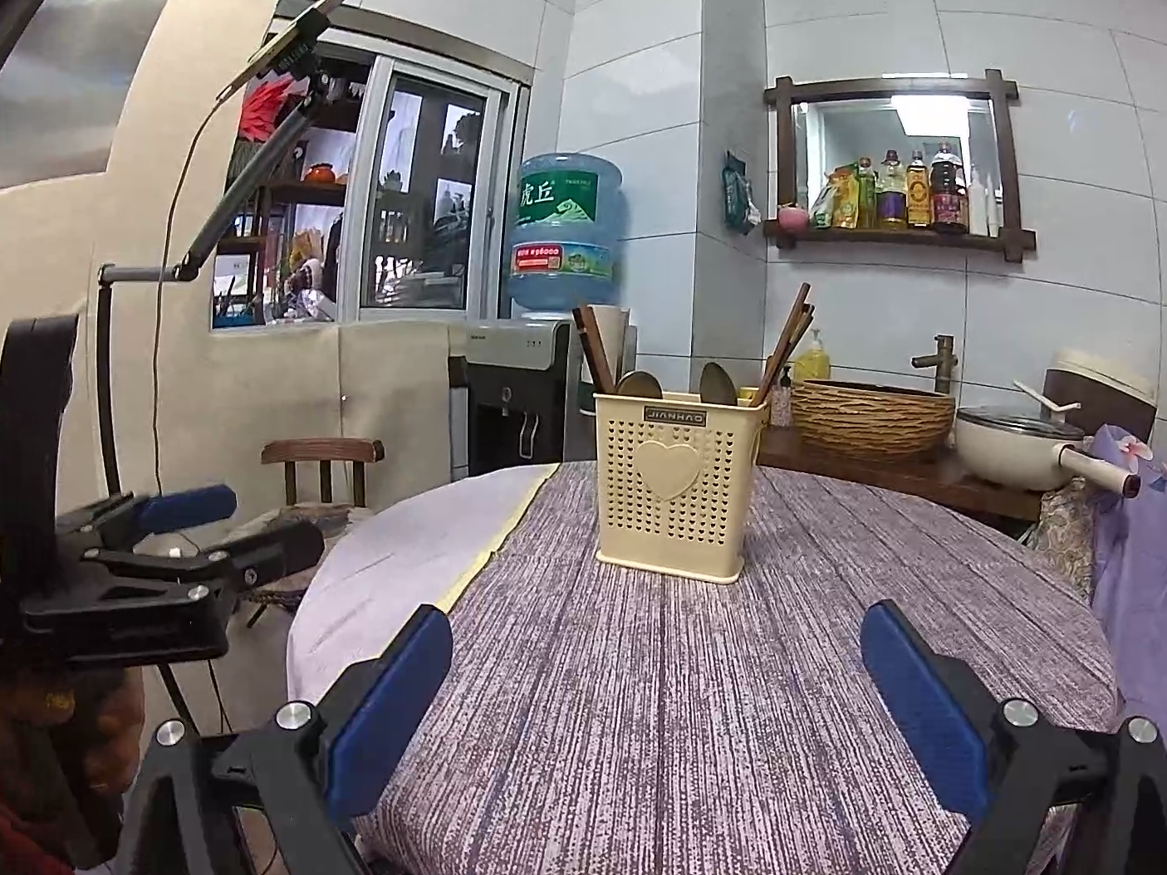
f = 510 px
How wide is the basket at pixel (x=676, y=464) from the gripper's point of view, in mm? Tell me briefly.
The basket at pixel (x=676, y=464) measures 133 millimeters across.

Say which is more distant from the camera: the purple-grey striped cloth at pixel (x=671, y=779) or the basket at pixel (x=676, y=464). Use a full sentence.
Measured from the camera, the farther of the purple-grey striped cloth at pixel (x=671, y=779) and the basket at pixel (x=676, y=464) is the basket.

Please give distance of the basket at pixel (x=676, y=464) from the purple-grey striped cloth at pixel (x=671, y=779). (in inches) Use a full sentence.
distance from the basket at pixel (x=676, y=464) to the purple-grey striped cloth at pixel (x=671, y=779) is roughly 10.2 inches

